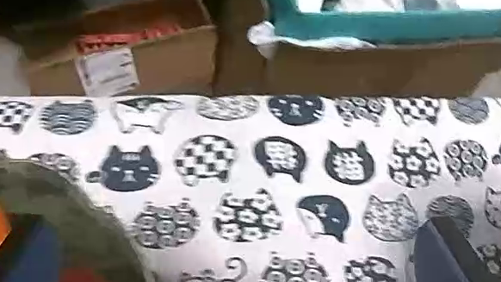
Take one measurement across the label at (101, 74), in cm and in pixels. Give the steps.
Actual size ≈ 7.6 cm
Opposite edges: (80, 79), (135, 67)
Size in pixels = √((135 - 80)² + (79 - 67)²) = 56 px
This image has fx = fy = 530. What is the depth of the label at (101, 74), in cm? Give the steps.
Distance from the camera = focal length × actual size / size in pixels = 530 × 7.6 / 56 = 71.9 cm
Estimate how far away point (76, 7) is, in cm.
76.3
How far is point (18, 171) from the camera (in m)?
0.322
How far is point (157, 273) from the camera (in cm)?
30.0
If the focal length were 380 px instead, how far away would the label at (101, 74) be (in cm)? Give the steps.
Distance from the camera = focal length × actual size / size in pixels = 380 × 7.6 / 56 = 51.6 cm
